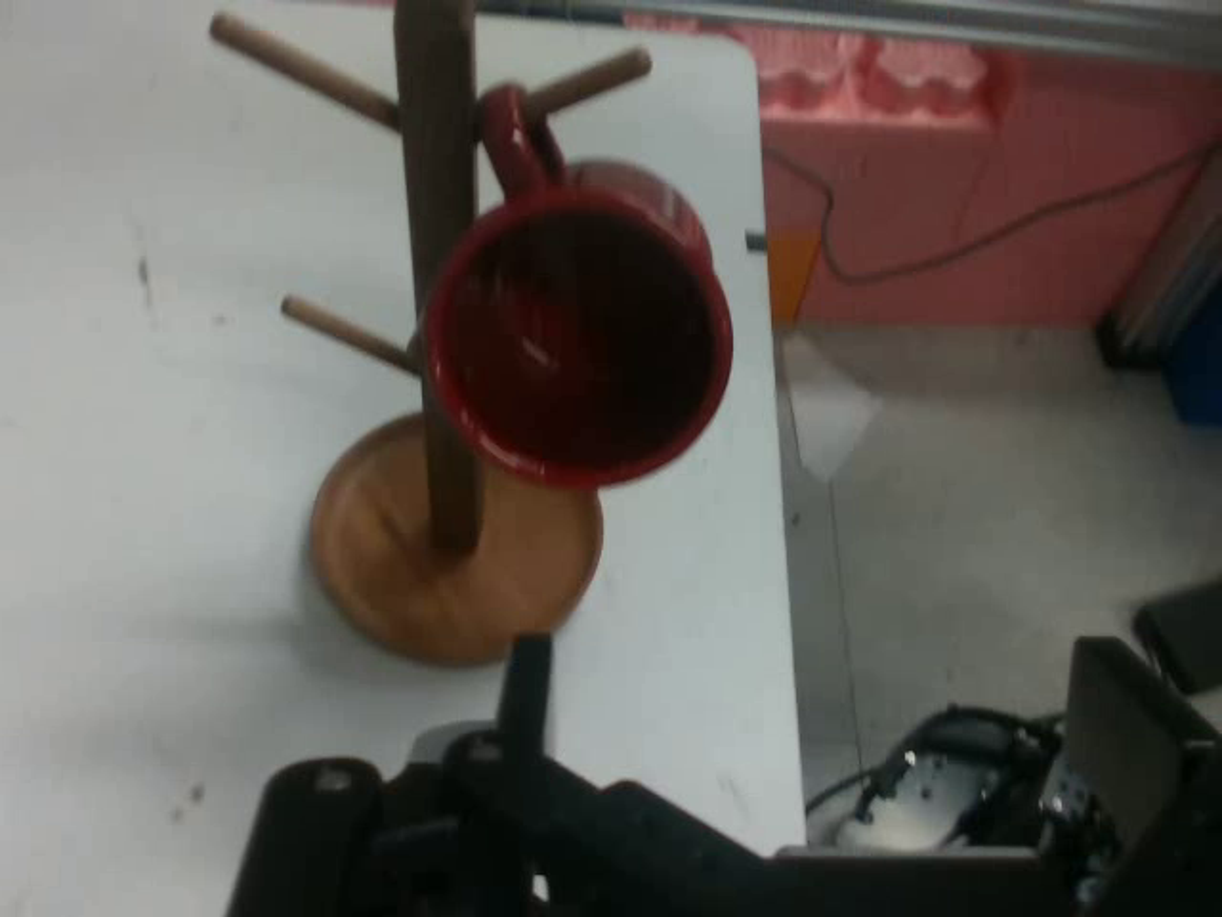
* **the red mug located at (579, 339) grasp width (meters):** 0.091
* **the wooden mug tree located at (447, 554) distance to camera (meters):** 0.587
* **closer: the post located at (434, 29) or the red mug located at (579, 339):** post
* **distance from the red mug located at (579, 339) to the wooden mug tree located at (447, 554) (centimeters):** 17.7
